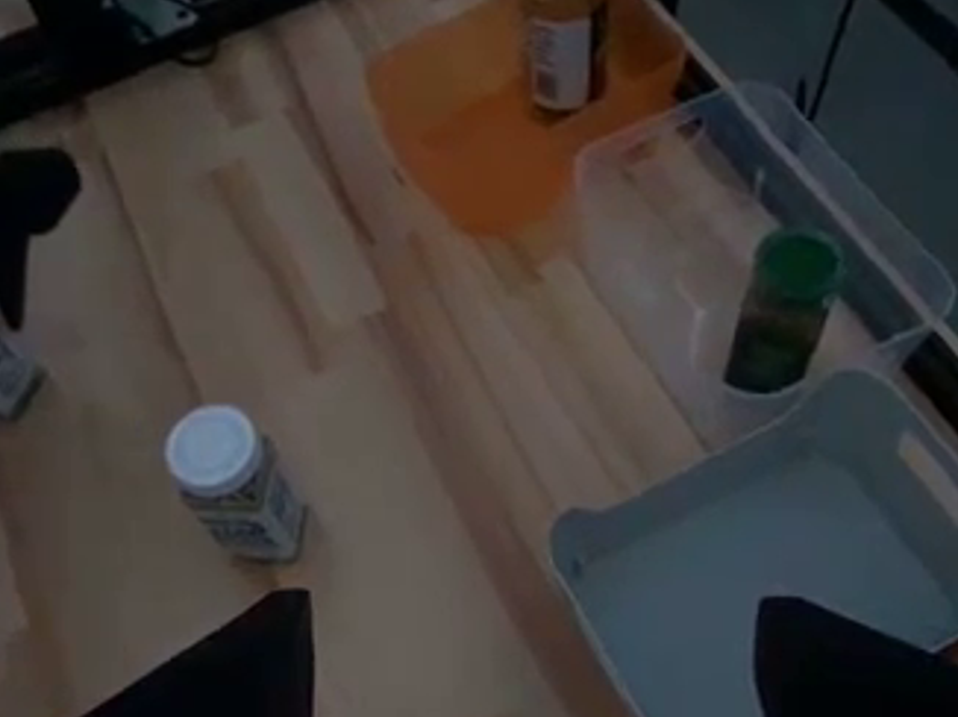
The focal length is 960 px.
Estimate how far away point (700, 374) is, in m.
0.582
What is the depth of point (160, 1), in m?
0.748
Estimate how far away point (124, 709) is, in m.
0.076
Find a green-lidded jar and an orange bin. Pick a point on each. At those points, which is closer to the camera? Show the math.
Green-lidded jar: pixel (794, 257), depth ~ 47.7 cm
Orange bin: pixel (483, 151), depth ~ 67.3 cm
Comparison: 47.7 < 67.3
Closer: green-lidded jar
